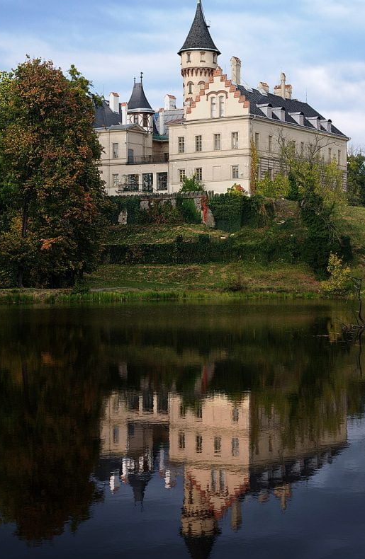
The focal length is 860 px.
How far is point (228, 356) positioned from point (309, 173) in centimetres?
5842

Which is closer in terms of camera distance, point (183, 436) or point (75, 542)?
point (75, 542)

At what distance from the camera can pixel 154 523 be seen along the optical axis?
9064 mm

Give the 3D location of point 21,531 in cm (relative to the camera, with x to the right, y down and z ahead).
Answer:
(-166, 261, 886)

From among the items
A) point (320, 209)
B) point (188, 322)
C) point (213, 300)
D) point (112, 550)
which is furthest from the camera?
point (320, 209)

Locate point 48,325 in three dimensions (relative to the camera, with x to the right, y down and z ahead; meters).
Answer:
(-5.19, 1.80, 33.27)

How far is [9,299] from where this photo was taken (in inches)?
1958

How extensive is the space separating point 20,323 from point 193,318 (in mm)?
7970

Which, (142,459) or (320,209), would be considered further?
(320,209)

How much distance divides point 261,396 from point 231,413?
1910 millimetres

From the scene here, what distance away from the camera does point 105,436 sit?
1327 centimetres

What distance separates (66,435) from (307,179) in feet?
218

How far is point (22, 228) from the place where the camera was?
54.8 meters

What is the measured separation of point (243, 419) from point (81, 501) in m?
5.12

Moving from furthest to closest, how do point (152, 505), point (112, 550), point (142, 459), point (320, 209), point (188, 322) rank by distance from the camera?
point (320, 209)
point (188, 322)
point (142, 459)
point (152, 505)
point (112, 550)

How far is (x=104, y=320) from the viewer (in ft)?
119

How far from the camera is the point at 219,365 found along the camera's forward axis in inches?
849

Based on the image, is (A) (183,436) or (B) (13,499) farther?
(A) (183,436)

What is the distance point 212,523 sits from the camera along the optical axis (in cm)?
903

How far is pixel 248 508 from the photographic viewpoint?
951 centimetres

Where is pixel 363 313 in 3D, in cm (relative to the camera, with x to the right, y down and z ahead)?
(879, 167, 4161)

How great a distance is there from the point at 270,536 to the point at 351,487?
7.31 feet

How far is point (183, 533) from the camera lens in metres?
8.76
